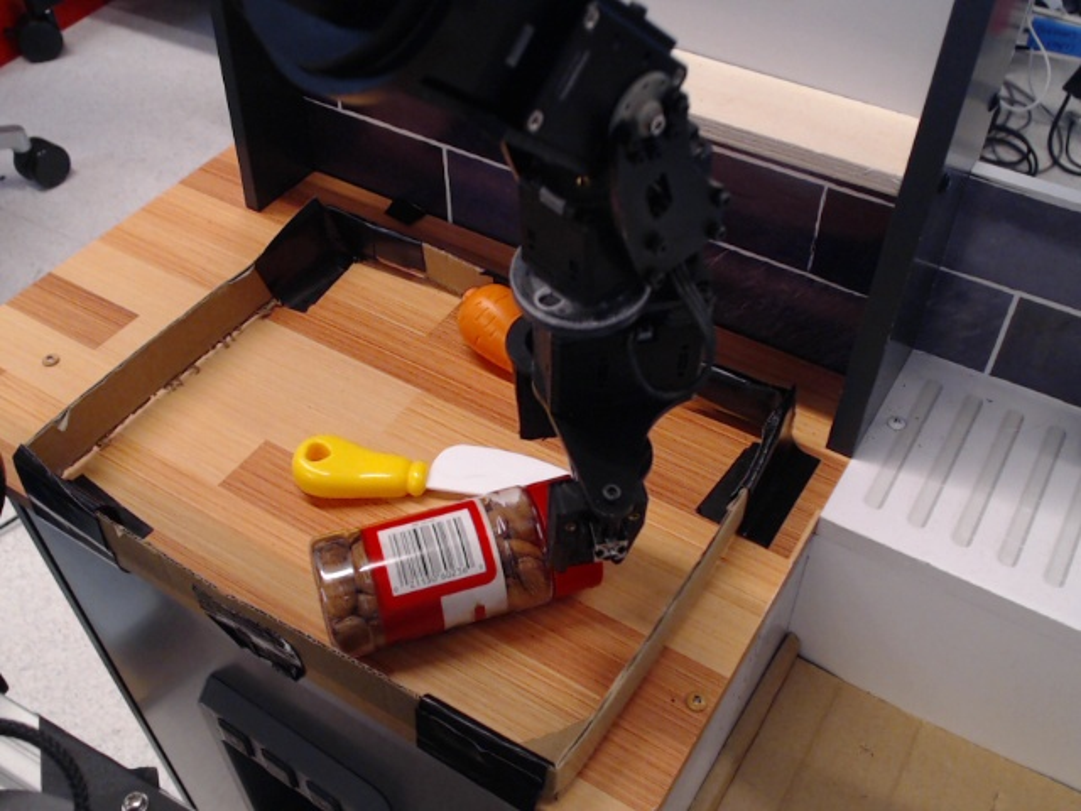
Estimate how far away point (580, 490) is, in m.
0.31
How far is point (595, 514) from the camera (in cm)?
30.9
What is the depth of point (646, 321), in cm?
28.4
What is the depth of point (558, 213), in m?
0.26
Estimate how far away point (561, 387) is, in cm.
30.0
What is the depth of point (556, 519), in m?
0.31
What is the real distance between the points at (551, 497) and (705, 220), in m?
0.10
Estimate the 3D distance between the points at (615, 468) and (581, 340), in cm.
4.0
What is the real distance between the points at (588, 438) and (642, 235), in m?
0.08
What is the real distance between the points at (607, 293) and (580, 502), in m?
0.07
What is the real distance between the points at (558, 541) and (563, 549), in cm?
0.5
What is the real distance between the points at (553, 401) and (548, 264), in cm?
4.9
